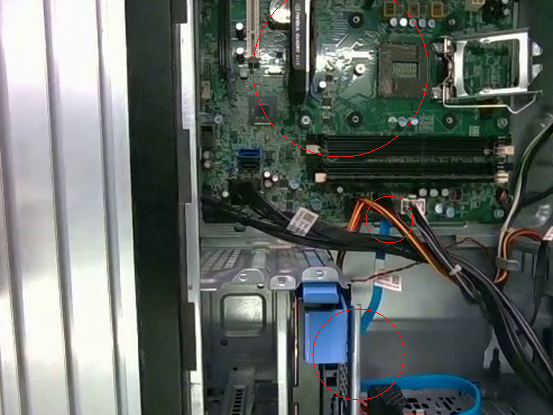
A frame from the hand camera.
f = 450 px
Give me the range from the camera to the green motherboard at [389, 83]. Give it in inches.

13.6in

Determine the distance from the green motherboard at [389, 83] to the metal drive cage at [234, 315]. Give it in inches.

8.8in

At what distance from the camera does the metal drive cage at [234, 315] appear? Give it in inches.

14.4in

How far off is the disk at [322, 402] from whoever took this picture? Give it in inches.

8.6in

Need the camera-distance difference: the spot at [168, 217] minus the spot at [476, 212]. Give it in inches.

-6.3in

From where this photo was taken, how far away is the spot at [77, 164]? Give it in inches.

14.4in

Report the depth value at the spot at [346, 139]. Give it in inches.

13.5in

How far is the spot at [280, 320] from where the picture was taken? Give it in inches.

8.4in

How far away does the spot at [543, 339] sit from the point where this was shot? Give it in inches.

14.1in

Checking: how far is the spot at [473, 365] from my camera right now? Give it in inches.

14.8in

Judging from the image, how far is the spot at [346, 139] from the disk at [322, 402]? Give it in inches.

7.7in

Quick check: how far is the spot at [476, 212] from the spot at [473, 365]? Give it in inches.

5.4in

